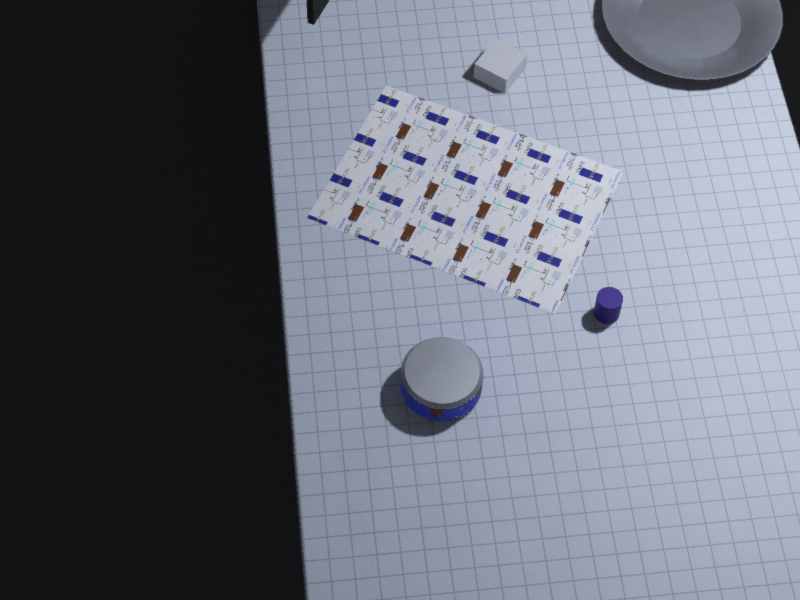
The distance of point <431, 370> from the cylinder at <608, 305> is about 0.7 ft.
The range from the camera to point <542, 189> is 6.1 ft.
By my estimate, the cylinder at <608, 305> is 5.7 ft from the camera.
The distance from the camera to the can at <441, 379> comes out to 5.5 ft.
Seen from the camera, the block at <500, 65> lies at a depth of 6.3 ft.
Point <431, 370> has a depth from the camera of 5.5 ft.
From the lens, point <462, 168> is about 6.1 ft away.
